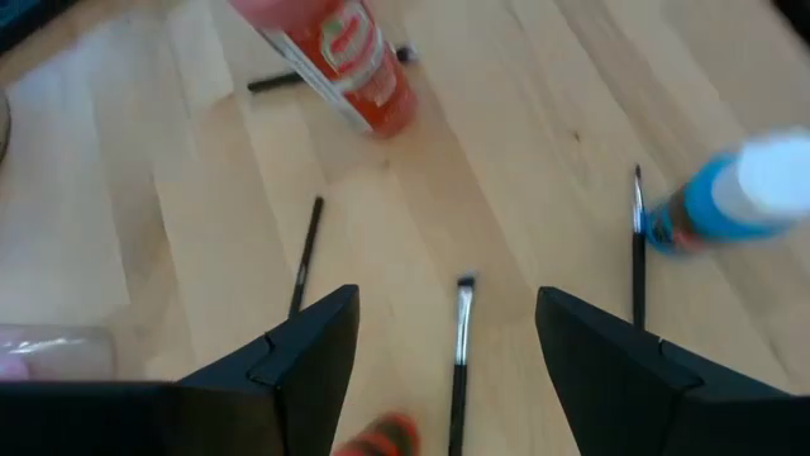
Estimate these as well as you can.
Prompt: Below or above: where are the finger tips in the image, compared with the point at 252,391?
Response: above

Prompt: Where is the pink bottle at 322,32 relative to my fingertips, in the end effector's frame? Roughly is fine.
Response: left: 48 millimeters, then up: 76 millimeters, then forward: 98 millimeters

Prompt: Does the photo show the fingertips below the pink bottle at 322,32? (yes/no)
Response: yes

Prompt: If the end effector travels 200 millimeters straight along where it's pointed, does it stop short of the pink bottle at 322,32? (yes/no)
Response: no

